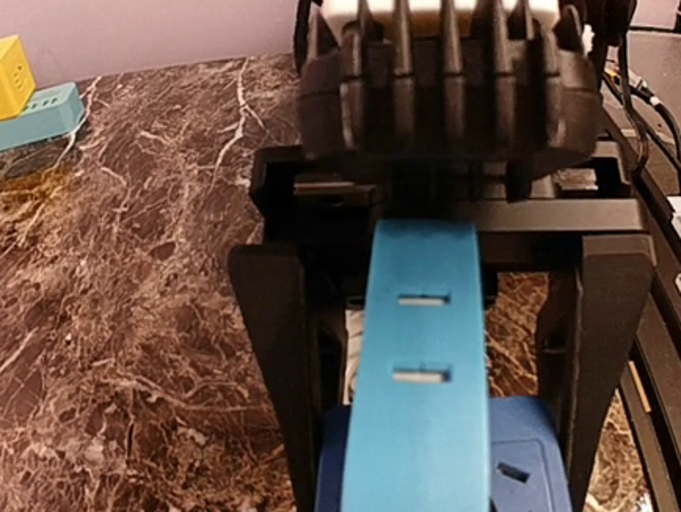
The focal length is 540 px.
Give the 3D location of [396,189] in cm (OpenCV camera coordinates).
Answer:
(1.3, -1.6, 12.5)

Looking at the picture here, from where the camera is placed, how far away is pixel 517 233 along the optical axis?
0.120m

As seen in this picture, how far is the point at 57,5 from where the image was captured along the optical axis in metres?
0.559

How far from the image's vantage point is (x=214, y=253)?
12.38 inches

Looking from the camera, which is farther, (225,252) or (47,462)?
(225,252)

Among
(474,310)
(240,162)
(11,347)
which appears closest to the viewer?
(474,310)

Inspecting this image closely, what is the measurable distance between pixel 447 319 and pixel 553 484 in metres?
0.064

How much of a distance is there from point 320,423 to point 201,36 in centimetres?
57.4

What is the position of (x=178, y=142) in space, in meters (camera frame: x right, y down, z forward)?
(-0.131, -0.090, 0.412)

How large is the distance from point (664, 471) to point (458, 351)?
0.202m

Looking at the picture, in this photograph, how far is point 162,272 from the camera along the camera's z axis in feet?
1.005

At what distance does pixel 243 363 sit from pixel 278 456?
0.053 metres

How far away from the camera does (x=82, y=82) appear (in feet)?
1.758

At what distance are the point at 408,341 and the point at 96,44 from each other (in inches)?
26.62

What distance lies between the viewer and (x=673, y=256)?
28.1 centimetres

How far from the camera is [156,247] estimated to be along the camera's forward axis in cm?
32.2

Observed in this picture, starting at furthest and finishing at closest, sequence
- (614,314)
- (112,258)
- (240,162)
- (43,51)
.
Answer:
(43,51) > (240,162) > (112,258) > (614,314)

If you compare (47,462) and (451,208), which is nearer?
(451,208)

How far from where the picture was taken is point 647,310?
0.254 metres

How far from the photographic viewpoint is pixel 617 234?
4.58 inches

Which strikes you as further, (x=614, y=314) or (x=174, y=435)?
(x=174, y=435)

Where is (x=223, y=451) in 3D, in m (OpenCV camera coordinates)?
(-0.052, 0.085, 0.222)

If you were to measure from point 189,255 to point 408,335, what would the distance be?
26.5 cm
